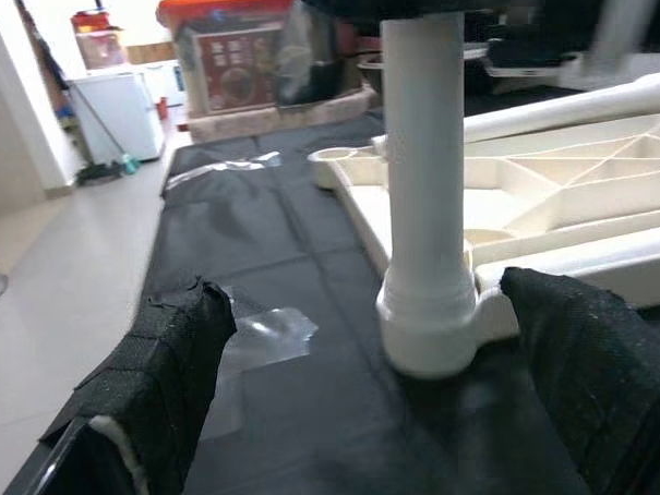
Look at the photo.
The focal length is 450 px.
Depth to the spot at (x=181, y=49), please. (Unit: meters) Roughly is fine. 1.11 m
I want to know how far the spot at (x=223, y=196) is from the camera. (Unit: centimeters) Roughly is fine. 56 cm
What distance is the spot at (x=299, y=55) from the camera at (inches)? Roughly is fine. 46 in
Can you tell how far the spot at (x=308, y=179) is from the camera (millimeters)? 577 mm
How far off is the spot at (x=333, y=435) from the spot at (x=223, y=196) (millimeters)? 403 mm
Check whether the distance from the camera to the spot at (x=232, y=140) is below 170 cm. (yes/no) yes
